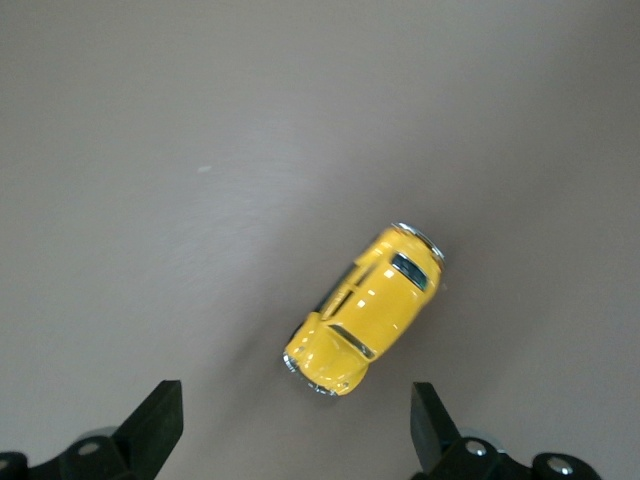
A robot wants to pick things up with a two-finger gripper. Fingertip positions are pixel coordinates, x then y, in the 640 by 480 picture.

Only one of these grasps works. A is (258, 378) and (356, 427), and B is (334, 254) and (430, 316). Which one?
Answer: B

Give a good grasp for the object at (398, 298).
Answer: [[322, 275], [405, 340]]

